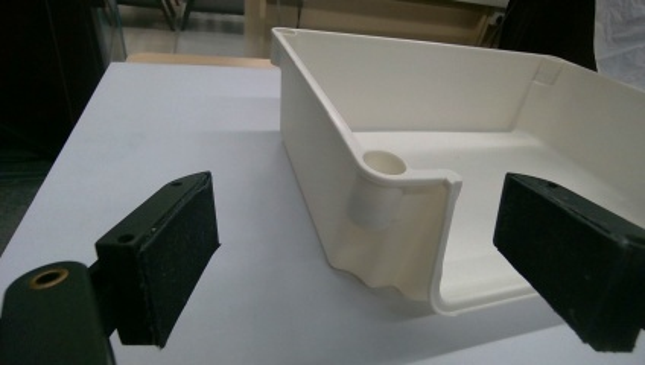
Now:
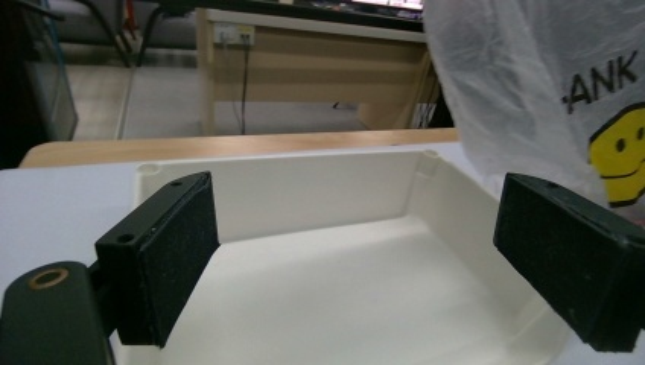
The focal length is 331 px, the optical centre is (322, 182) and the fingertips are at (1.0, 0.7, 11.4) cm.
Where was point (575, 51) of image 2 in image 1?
out of view
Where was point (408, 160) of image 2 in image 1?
[527, 64]
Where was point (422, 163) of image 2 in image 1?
[541, 69]
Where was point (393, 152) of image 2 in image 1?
[510, 53]
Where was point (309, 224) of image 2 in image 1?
[418, 125]
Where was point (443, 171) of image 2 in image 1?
[568, 76]
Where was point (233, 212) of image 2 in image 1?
[348, 93]
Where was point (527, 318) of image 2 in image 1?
out of view
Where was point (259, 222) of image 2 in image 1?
[373, 113]
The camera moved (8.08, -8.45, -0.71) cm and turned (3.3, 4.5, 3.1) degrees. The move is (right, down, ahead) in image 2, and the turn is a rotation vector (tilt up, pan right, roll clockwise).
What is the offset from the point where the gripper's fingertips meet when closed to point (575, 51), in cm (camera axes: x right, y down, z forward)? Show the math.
In image 1: out of view, so can't triangulate
Estimated depth ≈ 24.2 cm
Right of the camera ≈ 18.7 cm
Down from the camera ≈ -9.7 cm
Offset = (right, down, depth) - fingertips = (18.7, -9.7, 24.2) - (1.0, 0.7, 11.4) = (17.7, -10.4, 12.8) cm
Between the fingers? no
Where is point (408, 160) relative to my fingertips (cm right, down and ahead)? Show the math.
In image 1: (527, 64)
Lens distortion: small
Corrected for the turn = (527, 64) rotated by (-3.3, -4.5, -3.1) degrees = (484, 80)
Parallax in y = 80 - 160 = -80 px
Pixels from centre = 80 - 182 = -102 px
Depth = (focal length × move down - pixels from centre × move ahead) / parallax = (331 × (-8.45) - (-102) × (-0.71)) / (-80) = (-2796.95 - 72.42) / (-80) = -2869.37 / (-80) = 35.9 cm
Right of the camera = (x - centre x) × depth / focal length = (408 - 322) × 35.9 / 331 = 9.3 cm
Down from the camera = (y - centre y) × depth / focal length = (160 - 182) × 35.9 / 331 = -2.4 cm
Offset = (right, down, depth) - fingertips = (9.3, -2.4, 35.9) - (1.0, 0.7, 11.4) = (8.3, -3.1, 24.5) cm
Between the fingers? no
